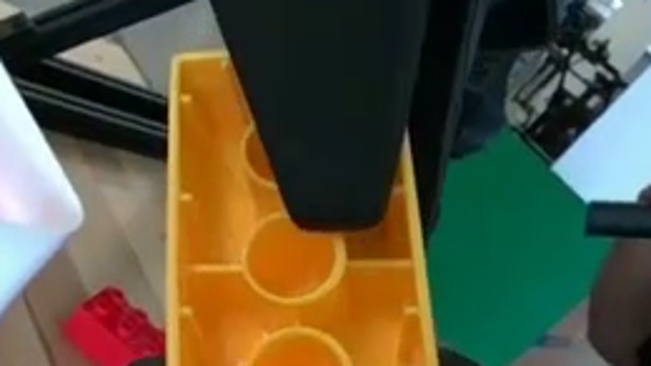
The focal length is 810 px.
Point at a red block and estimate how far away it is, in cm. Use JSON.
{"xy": [108, 327], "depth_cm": 40.1}
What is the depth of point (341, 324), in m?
0.106
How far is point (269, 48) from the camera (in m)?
0.096
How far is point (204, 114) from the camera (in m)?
0.120
